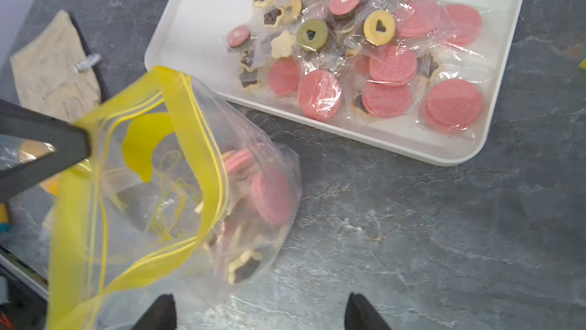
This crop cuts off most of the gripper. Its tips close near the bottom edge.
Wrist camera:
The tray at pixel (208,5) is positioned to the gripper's left.
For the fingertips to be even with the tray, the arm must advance 14.9 inches.
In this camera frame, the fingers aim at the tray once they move up.
